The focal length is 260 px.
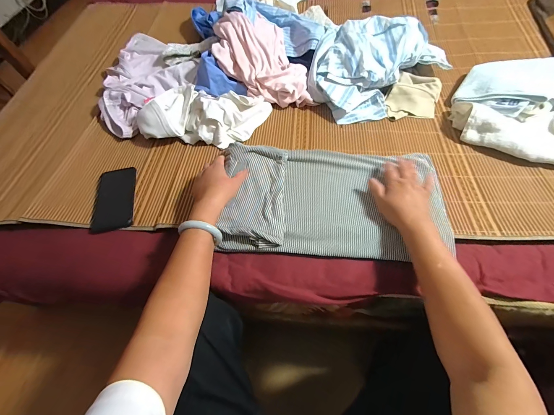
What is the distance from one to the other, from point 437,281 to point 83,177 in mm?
751

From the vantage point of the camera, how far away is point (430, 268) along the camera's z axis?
0.387 m

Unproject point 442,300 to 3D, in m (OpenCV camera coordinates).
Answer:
(0.228, 0.129, 0.356)

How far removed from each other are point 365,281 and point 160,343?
1.117ft

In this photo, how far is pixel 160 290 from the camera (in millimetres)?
378

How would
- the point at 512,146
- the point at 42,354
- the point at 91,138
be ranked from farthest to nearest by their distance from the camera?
the point at 42,354, the point at 91,138, the point at 512,146

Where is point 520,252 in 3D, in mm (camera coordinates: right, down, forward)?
(437, 82, 463)

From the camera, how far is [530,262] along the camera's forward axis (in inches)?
17.77

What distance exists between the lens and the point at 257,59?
677 mm

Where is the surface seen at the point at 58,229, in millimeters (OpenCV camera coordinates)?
(-453, 45, 537)

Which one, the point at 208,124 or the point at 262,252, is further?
the point at 208,124

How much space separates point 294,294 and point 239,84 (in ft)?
1.843

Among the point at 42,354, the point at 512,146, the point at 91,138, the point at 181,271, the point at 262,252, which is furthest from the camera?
the point at 42,354

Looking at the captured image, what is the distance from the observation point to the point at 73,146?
0.648m

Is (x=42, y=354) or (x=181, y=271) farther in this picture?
(x=42, y=354)

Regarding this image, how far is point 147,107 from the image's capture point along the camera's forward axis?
62.7cm

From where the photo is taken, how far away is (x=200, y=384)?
44.3cm

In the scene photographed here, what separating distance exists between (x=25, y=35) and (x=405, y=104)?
269.5cm

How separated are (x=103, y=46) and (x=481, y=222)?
1.265 m

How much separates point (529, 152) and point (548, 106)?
17.2 centimetres

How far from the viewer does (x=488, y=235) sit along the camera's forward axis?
47.4cm

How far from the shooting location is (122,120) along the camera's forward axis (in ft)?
2.321

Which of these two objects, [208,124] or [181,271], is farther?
[208,124]
